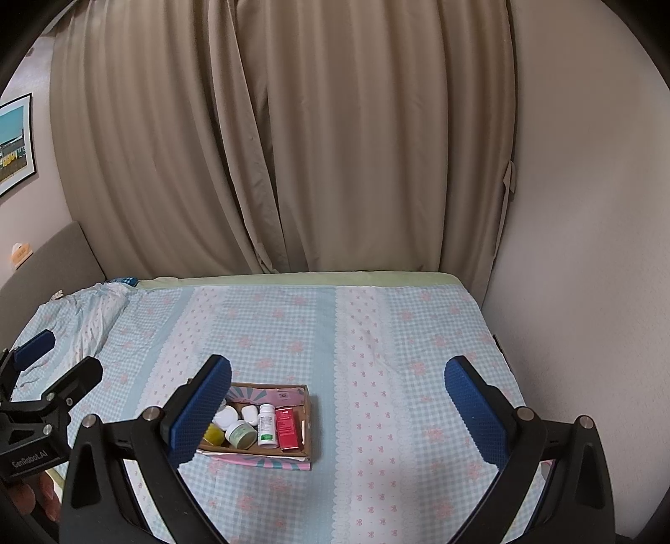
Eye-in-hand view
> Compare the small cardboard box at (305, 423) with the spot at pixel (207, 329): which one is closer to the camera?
small cardboard box at (305, 423)
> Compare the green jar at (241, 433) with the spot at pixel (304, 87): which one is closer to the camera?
green jar at (241, 433)
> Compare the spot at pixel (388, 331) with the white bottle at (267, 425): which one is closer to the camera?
white bottle at (267, 425)
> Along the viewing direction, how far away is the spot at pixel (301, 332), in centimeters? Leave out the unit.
77.6
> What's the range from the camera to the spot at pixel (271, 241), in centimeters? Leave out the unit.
103.1
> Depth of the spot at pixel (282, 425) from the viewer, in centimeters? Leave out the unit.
51.0
